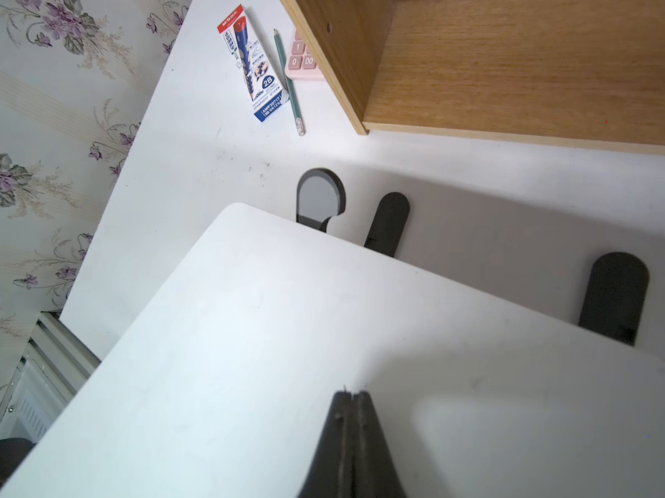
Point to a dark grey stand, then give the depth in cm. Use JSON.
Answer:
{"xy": [321, 198], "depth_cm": 15.1}

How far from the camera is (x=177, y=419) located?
0.119 meters

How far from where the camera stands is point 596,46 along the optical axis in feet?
0.648

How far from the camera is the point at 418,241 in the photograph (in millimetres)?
244

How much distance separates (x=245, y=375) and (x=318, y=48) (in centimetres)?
20.5

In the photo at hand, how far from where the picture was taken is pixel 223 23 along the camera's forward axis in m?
0.424

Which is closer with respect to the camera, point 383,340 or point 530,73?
point 383,340

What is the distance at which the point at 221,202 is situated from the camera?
357mm

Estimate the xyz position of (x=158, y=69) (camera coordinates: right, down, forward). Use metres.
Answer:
(-0.323, -0.311, 0.532)

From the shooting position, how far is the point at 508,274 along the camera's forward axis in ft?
0.694

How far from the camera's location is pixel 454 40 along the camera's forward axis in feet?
0.809

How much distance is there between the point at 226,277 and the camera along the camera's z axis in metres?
0.145

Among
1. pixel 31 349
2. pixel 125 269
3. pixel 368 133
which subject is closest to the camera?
pixel 368 133

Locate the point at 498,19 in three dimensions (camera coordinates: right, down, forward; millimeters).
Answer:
(143, -184, 233)

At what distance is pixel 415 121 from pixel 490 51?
0.257ft

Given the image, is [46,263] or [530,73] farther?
[46,263]

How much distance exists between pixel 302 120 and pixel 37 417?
21.50 inches

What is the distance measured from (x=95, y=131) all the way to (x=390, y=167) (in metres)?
0.516
